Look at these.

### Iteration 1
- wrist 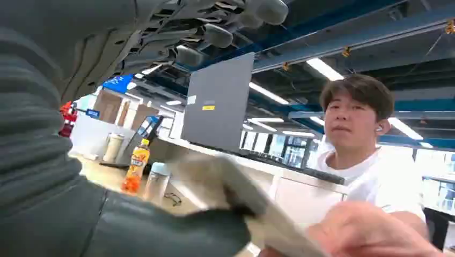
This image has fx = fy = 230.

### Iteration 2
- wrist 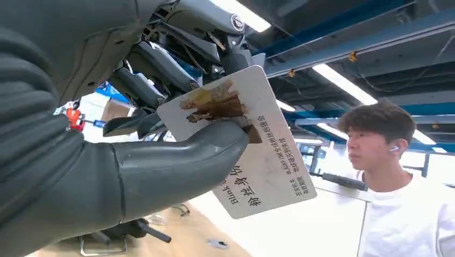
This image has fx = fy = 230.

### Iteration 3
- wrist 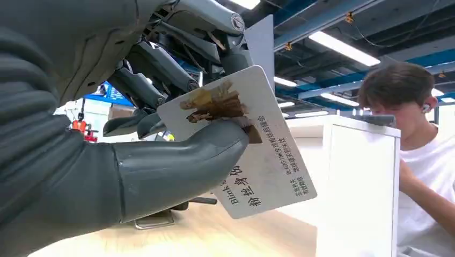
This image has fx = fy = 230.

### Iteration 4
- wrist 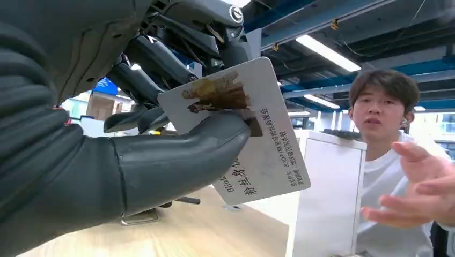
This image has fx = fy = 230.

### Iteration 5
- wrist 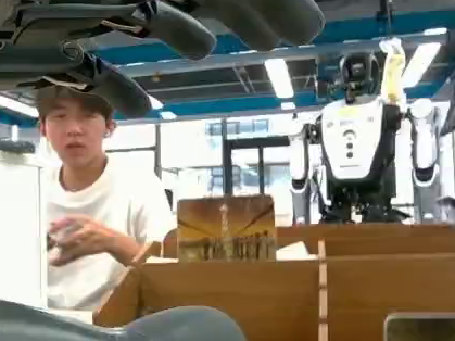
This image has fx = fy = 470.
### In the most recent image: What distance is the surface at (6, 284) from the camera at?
Approximately 63.6 cm.

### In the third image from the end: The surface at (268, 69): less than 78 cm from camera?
Yes.

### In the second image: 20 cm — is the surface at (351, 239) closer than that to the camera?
No.

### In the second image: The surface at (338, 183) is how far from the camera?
Approximately 40.1 cm.

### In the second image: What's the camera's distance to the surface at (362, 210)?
Approximately 41.7 cm.

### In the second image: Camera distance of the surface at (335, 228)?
Approximately 40.5 cm.

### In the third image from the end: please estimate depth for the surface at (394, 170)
Approximately 44.4 cm.

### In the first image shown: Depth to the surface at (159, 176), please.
Approximately 74.8 cm.

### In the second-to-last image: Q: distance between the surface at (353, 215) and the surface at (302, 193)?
Approximately 15.9 cm.

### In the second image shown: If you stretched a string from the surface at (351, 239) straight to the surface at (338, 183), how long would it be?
Approximately 10.6 cm.

